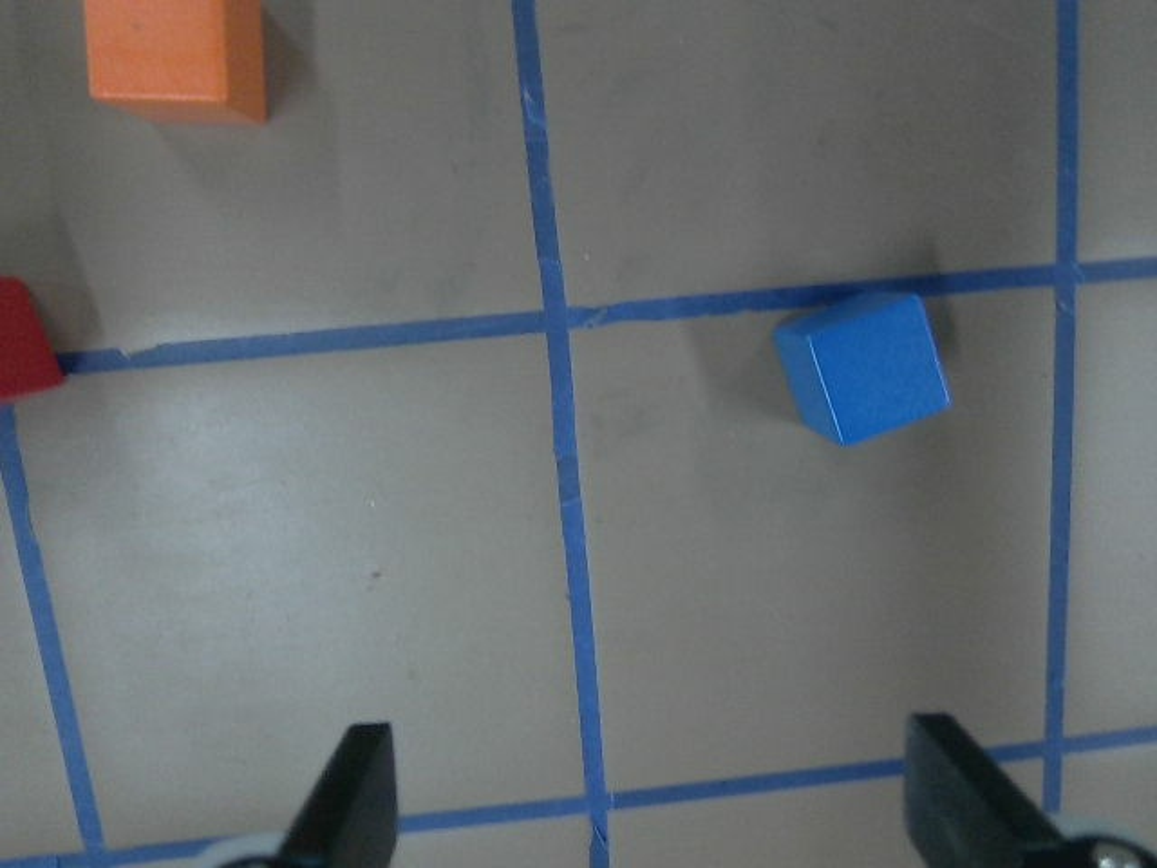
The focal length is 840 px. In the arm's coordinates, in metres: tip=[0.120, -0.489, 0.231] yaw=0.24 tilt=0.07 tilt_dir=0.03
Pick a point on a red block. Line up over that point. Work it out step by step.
Red block: pixel (29, 369)
Where the gripper would land: (576, 496)
Error right in the image: about -0.226 m
Error up in the image: about 0.067 m
Image right, in the arm's axes = (cos(yaw), sin(yaw)) = (cos(0.24), sin(0.24)) = (0.971, 0.238)
Image up, in the arm's axes = (-sin(yaw), cos(yaw)) = (-0.238, 0.971)
Move = error right * image right + error up * image up = -0.226 * (0.971, 0.238) + 0.067 * (-0.238, 0.971) = (-0.235, 0.011) m
Target = tip + move = (0.120, -0.489) + (-0.235, 0.011) = (-0.115, -0.478) m
Distance to move = sqrt((-0.235)^2 + 0.011^2) = 0.235 m
Lined up to begin with (within 0.02 m)? 0.235 >= 0.02, so no
